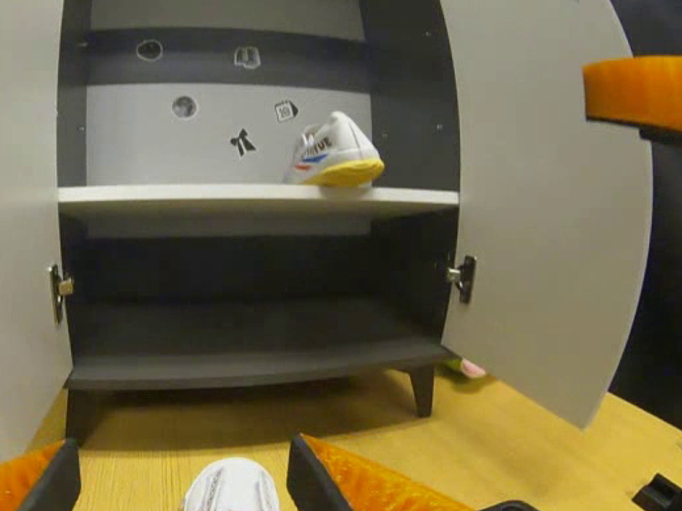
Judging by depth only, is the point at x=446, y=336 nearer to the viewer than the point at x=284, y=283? Yes.
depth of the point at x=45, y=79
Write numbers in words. Eleven inches.
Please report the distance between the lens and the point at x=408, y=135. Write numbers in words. Twenty-three inches.
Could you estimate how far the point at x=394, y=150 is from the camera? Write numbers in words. Twenty-four inches.
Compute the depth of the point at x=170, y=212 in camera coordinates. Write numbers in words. Nineteen inches.
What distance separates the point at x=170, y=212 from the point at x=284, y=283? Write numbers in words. Ten inches.
